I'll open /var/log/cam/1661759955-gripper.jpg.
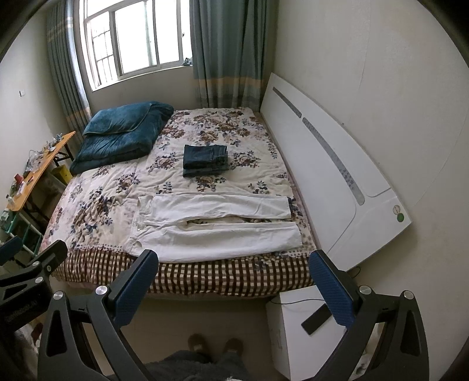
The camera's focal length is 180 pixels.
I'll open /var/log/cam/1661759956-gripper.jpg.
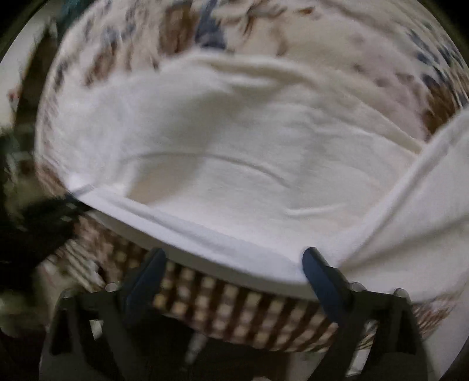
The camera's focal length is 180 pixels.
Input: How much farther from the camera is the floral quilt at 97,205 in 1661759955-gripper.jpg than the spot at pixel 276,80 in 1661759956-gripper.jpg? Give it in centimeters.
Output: 80.7 cm
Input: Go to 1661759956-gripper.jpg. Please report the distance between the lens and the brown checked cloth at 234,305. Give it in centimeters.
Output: 16.8 cm
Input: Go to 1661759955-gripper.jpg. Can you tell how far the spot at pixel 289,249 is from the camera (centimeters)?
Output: 79.1 cm
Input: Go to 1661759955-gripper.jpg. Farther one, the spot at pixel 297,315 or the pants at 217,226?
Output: the pants at 217,226
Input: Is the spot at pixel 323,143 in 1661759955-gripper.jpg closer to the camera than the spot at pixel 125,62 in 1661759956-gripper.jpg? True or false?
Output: false
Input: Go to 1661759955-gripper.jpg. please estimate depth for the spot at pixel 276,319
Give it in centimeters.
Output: 72.8 cm
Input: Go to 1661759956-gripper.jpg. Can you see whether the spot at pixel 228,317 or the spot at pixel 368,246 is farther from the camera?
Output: the spot at pixel 228,317
